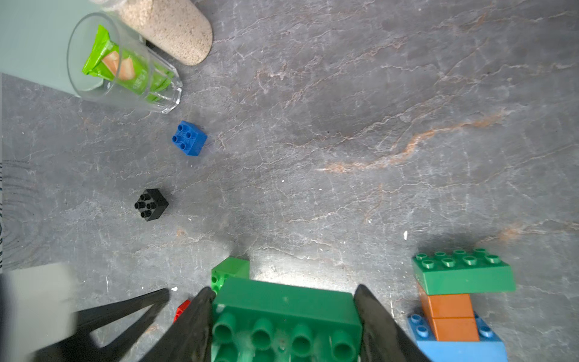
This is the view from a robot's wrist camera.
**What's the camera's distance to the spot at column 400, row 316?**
21.8 centimeters

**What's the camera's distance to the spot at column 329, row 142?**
23.3 centimeters

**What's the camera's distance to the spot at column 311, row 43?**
23.5 centimeters

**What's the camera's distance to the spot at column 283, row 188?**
25.1 centimeters

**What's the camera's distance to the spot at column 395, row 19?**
20.9 centimeters

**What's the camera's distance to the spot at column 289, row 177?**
24.8 centimeters

